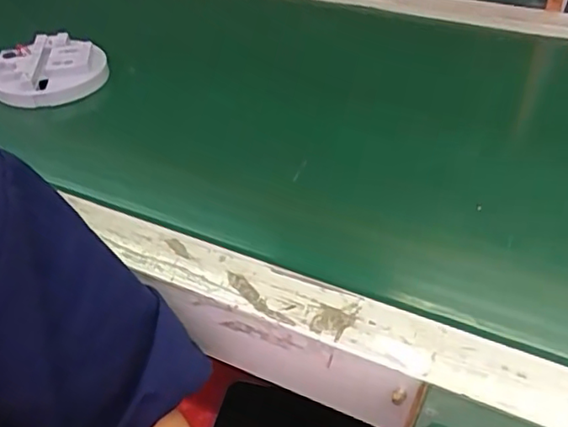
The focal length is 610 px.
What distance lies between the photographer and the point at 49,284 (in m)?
0.26

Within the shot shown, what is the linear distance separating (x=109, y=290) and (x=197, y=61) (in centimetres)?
59.1

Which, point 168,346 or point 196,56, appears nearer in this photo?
point 168,346

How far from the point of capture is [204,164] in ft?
2.97

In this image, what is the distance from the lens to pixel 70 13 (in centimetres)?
90.1

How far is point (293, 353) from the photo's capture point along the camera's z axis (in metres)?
0.34

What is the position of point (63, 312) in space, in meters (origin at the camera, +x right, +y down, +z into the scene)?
(-0.098, 0.044, 0.268)

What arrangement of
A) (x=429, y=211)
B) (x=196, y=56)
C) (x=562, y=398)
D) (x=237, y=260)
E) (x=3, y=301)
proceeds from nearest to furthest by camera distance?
(x=3, y=301) → (x=562, y=398) → (x=237, y=260) → (x=429, y=211) → (x=196, y=56)

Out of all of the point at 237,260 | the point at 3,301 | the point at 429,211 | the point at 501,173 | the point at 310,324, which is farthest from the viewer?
the point at 429,211

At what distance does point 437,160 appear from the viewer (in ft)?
1.81

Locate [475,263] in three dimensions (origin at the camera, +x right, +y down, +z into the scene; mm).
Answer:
(205, 53, 655)

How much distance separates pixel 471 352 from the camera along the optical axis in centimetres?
31.1

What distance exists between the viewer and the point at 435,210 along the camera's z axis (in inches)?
23.45

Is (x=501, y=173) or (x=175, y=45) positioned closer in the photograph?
(x=501, y=173)

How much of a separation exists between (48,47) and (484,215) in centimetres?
43.9

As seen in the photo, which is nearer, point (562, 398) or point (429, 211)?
point (562, 398)

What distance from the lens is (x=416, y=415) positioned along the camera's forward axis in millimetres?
286

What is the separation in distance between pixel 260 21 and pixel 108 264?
0.52 m

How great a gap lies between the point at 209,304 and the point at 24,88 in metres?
0.29

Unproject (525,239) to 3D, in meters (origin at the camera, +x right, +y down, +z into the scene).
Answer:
(0.228, 0.025, 0.576)

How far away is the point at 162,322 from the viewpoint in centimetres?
33.9

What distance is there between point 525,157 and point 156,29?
1.811ft

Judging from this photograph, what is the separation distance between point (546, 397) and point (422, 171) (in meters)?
0.30
